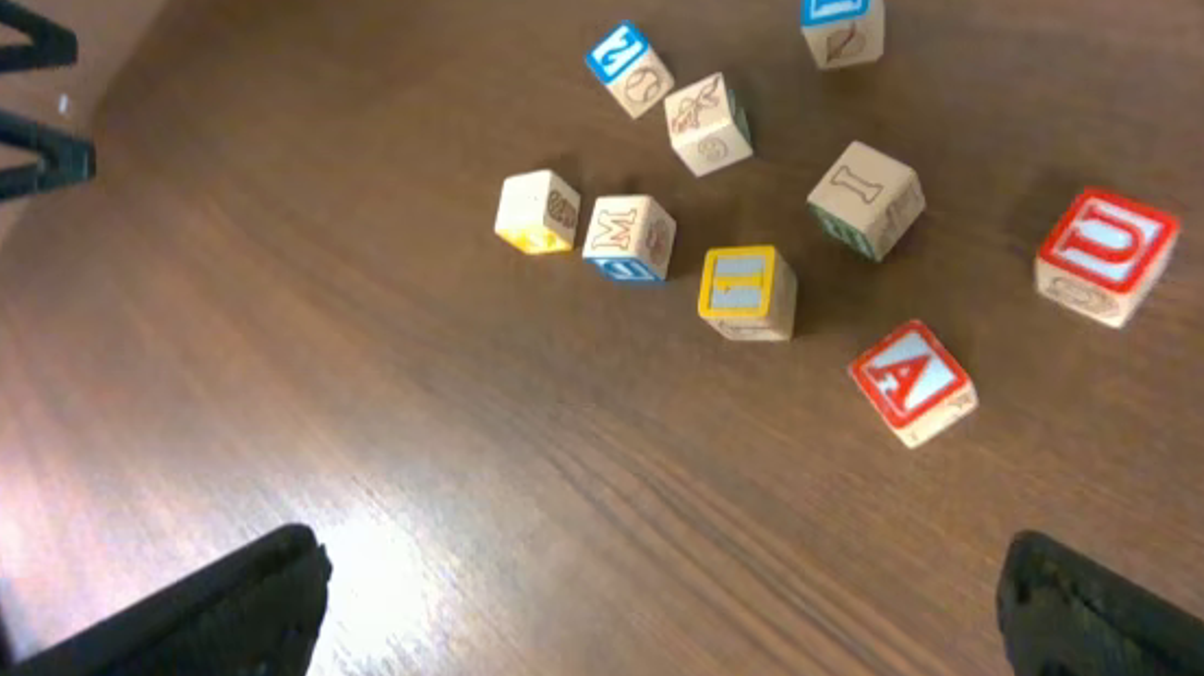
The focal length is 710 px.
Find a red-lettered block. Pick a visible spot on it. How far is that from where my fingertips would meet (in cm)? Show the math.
Where the fingertips would meet: at (657, 565), depth ≈ 9.5 cm
Red-lettered block: at (1109, 245), depth ≈ 22.5 cm
Forward = object depth - fingertip depth = 22.5 - 9.5 = 13.0 cm
Right of the fingertips ≈ 14.4 cm
Down from the fingertips ≈ -5.4 cm
Distance = √(forward² + right² + down²) = √(13.0² + 14.4² + (-5.4)²) = 20.1 cm
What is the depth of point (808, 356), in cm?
29.1
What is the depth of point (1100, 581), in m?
0.076
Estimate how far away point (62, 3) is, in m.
0.727
